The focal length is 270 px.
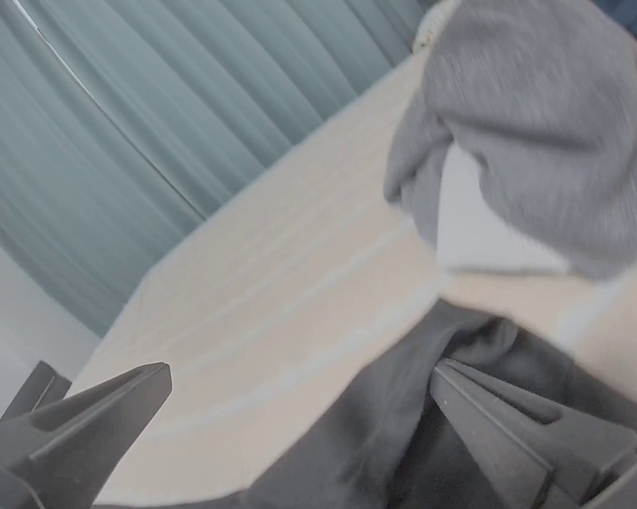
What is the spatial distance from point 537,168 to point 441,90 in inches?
3.55

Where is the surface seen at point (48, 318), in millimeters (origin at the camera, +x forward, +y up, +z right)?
(1523, -567, -2094)

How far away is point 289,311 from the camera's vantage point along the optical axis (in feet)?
0.839

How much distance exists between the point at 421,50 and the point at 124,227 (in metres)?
1.684

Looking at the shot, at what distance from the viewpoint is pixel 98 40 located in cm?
80.4

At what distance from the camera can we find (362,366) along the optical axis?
0.543ft

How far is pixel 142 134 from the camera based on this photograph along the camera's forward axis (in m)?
1.093

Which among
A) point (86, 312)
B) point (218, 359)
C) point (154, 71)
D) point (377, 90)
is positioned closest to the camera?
point (218, 359)

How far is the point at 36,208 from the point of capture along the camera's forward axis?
1.212 meters

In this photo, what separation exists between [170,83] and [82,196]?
87.4 centimetres

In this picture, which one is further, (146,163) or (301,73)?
(146,163)

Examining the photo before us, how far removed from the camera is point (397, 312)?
0.179 meters

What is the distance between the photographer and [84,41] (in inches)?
31.03

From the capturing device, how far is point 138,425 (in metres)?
0.066

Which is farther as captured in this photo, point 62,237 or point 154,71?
point 62,237

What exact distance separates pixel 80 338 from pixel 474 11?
107.46 inches

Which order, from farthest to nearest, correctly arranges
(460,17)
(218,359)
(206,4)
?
1. (206,4)
2. (218,359)
3. (460,17)

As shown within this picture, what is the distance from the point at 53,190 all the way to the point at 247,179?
4.131 ft

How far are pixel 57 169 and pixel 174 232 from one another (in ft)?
2.751

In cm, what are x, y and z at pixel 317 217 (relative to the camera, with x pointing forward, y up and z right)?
(36.5, 4.9, -0.1)

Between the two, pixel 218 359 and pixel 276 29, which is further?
pixel 276 29

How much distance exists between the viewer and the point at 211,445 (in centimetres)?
18.4

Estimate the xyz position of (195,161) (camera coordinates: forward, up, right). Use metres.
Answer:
(1.200, 0.449, -0.598)
